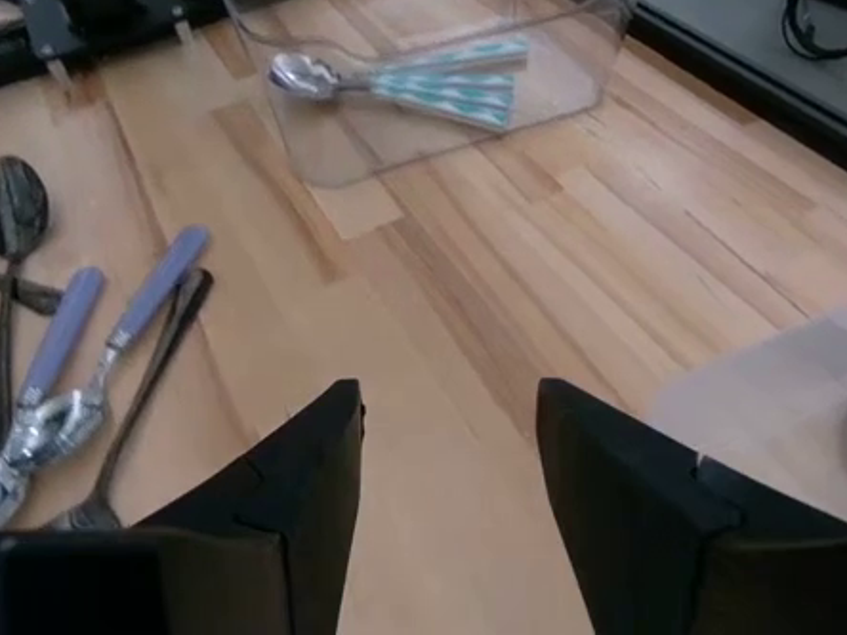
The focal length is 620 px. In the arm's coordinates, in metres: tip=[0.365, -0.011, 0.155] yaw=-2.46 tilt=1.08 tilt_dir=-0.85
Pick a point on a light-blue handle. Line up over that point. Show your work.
Light-blue handle: at (84, 288)
Where the gripper would land: (461, 631)
Gap right in the picture ≈ -0.204 m
Gap up in the picture ≈ 0.174 m
Picture right, in the arm's axes = (cos(yaw), sin(yaw)) = (cos(-2.46), sin(-2.46)) = (-0.777, -0.630)
Picture up, in the arm's axes = (-sin(yaw), cos(yaw)) = (0.630, -0.777)
Move = gap right × picture right + gap up × picture up = -0.204 × (-0.777, -0.630) + 0.174 × (0.630, -0.777) = (0.268, -0.007) m
New position = tip + move = (0.365, -0.011) + (0.268, -0.007) = (0.633, -0.018) m
Distance to move = √(0.268² + (-0.007)²) = 0.268 m
Lined up already (within 0.02 m)? 0.268 ≥ 0.02, so no
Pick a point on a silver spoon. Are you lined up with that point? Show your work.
Silver spoon: at (81, 513)
Where the gripper would land: (461, 631)
Gap right in the picture ≈ -0.166 m
Gap up in the picture ≈ 0.047 m
Picture right, in the arm's axes = (cos(yaw), sin(yaw)) = (cos(-2.46), sin(-2.46)) = (-0.777, -0.630)
Picture up, in the arm's axes = (-sin(yaw), cos(yaw)) = (0.630, -0.777)
Move = gap right × picture right + gap up × picture up = -0.166 × (-0.777, -0.630) + 0.047 × (0.630, -0.777) = (0.159, 0.068) m
New position = tip + move = (0.365, -0.011) + (0.159, 0.068) = (0.524, 0.057) m
Distance to move = √(0.159² + 0.068²) = 0.173 m
Lined up (within 0.02 m)? 0.173 ≥ 0.02, so no
